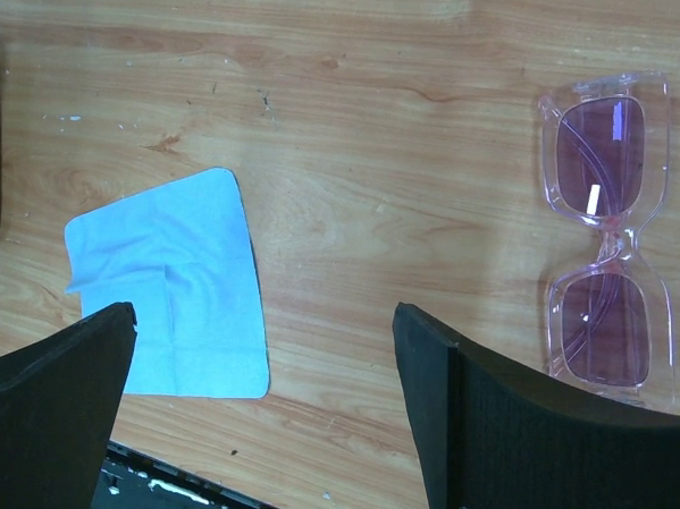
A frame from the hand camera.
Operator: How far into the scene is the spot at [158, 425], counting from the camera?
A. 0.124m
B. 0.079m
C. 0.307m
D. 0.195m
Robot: C
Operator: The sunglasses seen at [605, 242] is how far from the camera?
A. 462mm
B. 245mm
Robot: B
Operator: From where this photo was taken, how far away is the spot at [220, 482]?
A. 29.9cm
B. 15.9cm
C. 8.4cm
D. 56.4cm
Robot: A
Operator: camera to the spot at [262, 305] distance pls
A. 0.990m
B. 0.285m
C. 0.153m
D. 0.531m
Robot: B
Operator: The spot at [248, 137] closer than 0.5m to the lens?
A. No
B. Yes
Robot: B
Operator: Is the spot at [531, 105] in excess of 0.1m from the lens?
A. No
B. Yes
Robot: B
